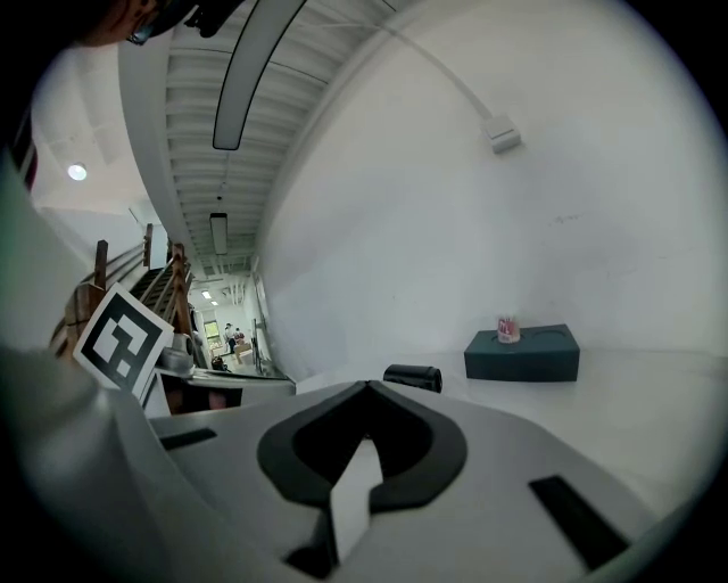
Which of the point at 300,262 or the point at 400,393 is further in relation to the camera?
the point at 300,262

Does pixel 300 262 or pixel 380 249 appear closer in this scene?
pixel 380 249

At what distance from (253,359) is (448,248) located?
12.979ft

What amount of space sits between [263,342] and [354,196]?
11.205 feet

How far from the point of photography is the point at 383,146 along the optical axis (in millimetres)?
562

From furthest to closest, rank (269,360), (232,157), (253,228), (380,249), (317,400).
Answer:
1. (269,360)
2. (253,228)
3. (232,157)
4. (380,249)
5. (317,400)

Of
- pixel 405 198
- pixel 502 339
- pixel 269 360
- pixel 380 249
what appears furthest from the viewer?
pixel 269 360

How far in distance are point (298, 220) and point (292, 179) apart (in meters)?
0.401

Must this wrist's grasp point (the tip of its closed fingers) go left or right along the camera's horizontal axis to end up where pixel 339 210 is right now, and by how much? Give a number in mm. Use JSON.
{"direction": "left", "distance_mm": 126}

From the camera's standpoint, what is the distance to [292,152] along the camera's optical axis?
1156mm

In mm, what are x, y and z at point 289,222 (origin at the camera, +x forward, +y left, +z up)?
(1304, 635, 583)

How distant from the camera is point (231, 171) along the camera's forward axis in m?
1.241

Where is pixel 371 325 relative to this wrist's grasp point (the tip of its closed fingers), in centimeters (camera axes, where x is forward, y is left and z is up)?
(66.1, -3.2, -9.4)

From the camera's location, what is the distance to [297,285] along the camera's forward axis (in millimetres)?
1328

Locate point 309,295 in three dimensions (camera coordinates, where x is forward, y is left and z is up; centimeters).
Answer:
(118.1, 39.5, -2.0)

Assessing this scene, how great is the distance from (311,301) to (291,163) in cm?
117.2

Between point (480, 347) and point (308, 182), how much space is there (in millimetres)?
1266

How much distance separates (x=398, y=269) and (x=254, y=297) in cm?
334.1

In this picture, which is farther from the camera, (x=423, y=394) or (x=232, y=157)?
(x=232, y=157)

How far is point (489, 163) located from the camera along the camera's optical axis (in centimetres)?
33.7

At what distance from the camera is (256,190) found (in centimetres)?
163.1

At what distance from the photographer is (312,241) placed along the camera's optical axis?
1053 mm

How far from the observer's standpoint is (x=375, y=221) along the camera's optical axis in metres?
0.658

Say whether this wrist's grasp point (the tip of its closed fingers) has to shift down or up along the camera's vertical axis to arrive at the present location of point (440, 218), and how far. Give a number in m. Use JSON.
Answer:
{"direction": "up", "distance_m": 0.280}

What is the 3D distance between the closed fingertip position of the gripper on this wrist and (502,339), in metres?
0.392

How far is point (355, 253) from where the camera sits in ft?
2.539

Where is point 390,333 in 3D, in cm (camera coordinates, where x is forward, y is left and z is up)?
(69.1, -10.2, -16.6)
